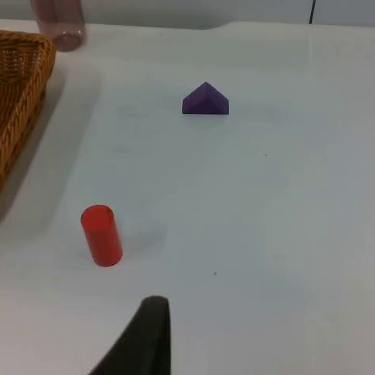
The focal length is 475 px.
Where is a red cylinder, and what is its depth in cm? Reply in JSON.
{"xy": [101, 235], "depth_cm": 40.5}
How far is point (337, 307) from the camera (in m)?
0.414
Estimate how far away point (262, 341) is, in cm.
39.3
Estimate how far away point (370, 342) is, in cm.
39.3
